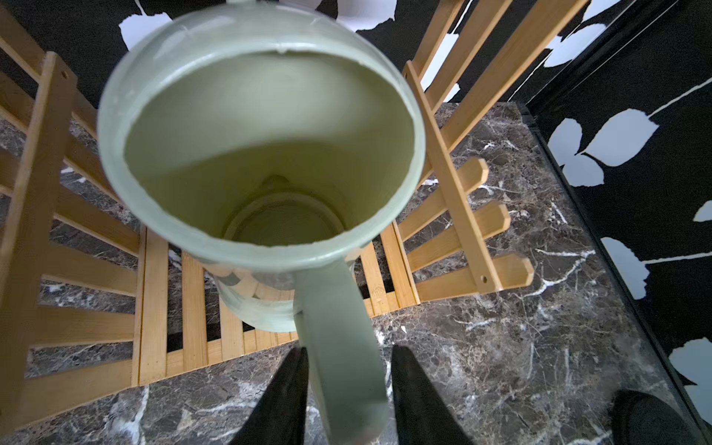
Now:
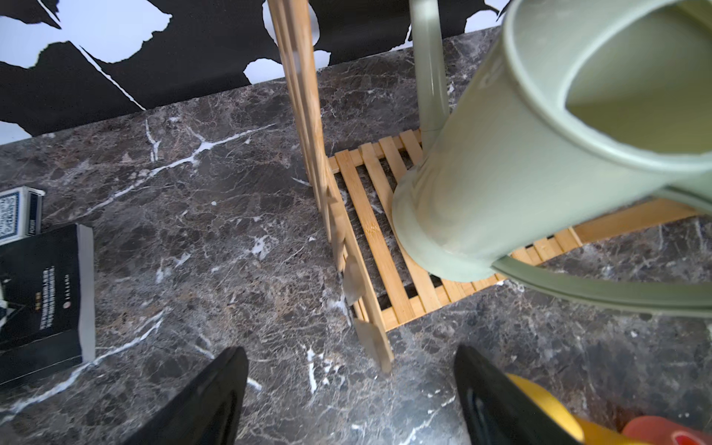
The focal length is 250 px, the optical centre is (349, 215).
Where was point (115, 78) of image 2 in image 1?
out of view
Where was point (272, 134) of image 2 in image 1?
hidden
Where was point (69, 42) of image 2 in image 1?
out of view
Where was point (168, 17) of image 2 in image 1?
out of view
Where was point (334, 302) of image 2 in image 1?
[125, 422]
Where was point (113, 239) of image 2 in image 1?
out of view
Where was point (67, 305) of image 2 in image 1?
out of view
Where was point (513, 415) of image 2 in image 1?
on the gripper
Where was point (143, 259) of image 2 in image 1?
out of view
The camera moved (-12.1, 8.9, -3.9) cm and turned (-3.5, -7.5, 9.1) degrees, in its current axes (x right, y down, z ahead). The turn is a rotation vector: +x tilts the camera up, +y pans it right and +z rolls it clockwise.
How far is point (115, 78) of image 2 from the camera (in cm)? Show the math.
Same point in image 1: out of view, so can't triangulate
Depth by eye ≈ 32.7 cm
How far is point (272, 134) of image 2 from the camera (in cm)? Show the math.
Same point in image 1: hidden, so can't triangulate
Depth by eye ≈ 36.2 cm
